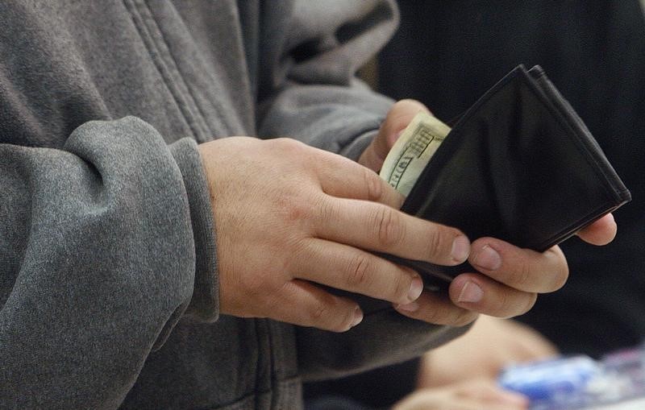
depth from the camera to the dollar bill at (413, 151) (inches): 24
